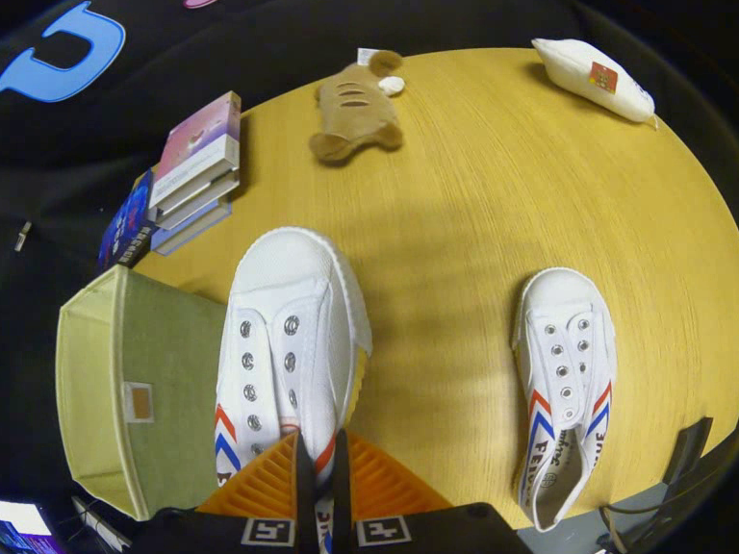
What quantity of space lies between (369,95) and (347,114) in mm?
53

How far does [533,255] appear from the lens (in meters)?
0.281

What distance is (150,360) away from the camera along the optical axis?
0.737 feet

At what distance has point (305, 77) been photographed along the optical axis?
547 millimetres

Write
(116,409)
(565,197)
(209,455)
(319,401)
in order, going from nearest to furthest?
(319,401) → (116,409) → (209,455) → (565,197)

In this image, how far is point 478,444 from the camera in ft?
0.780

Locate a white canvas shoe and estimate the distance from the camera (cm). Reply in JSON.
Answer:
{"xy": [289, 336], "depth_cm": 13.9}

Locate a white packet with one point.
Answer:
[597, 76]

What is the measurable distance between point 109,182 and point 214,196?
2.161ft

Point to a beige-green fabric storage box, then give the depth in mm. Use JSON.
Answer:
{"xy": [125, 393], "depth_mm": 184}

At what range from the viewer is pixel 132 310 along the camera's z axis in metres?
0.222

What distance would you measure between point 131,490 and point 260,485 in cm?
20.3

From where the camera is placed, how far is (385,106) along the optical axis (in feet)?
1.198

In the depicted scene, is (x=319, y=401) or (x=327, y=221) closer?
(x=319, y=401)

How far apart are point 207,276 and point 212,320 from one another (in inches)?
5.14

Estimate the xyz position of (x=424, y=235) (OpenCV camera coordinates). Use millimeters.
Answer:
(59, -51, 328)

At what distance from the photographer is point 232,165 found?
0.375 metres

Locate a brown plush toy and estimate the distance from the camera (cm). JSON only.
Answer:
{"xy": [356, 110], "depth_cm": 35.6}

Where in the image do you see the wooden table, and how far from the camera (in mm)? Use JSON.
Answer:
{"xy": [471, 220], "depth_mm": 315}

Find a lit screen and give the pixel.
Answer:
(10, 523)

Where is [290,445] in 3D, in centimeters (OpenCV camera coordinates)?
(-3.2, 8.1, 11.2)

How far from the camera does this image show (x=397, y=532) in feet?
0.169

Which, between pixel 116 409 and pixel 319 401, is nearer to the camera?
pixel 319 401
